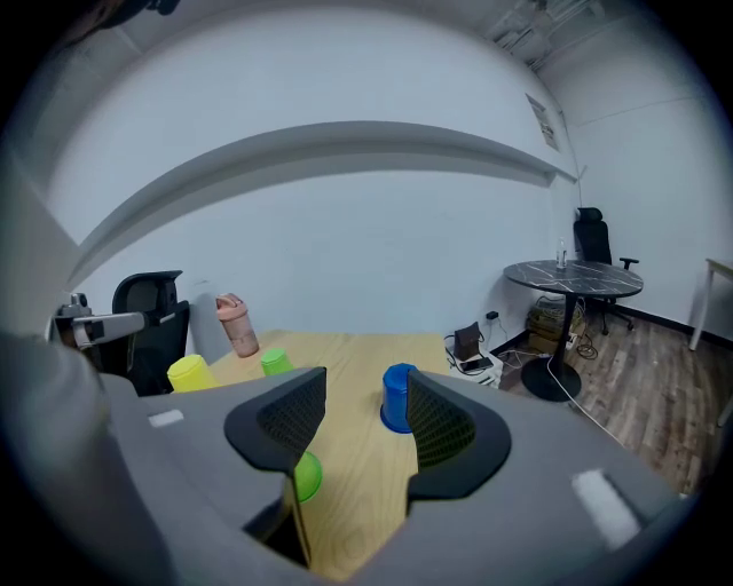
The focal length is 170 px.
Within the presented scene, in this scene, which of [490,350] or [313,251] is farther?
[490,350]

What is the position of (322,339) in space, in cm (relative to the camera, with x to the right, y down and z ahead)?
(-13.0, 15.1, 46.9)

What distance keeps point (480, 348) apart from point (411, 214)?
0.858 metres

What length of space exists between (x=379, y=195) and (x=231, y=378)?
33.65 inches

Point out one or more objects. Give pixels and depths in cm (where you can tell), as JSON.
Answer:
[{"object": "black office chair", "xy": [150, 308]}, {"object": "blue cup", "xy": [396, 396], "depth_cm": 18.1}]

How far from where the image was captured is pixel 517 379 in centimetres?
84.8

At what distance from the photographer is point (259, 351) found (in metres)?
0.433

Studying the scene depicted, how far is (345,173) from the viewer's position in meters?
0.690

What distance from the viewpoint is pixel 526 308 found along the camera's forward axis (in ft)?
3.677

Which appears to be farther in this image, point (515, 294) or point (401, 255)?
point (515, 294)

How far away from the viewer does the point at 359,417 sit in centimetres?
22.0

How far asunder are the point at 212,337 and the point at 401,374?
0.947 m

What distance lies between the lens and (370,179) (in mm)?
718

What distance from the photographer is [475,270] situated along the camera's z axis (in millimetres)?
926

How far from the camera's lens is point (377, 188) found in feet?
2.400

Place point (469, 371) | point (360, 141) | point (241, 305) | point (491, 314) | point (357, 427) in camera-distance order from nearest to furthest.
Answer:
point (357, 427) < point (241, 305) < point (360, 141) < point (469, 371) < point (491, 314)

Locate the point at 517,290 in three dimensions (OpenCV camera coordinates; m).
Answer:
(1.110, 0.029, 1.053)

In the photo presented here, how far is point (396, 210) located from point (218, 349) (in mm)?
1123
